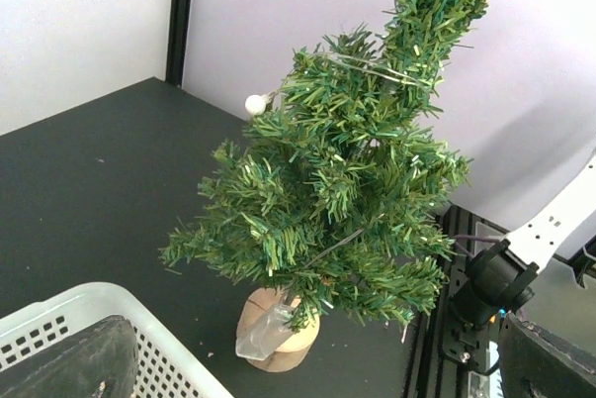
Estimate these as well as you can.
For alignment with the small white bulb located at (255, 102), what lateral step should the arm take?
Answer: Estimate: 5.0 centimeters to the left.
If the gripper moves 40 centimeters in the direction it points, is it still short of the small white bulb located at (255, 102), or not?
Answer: Nope
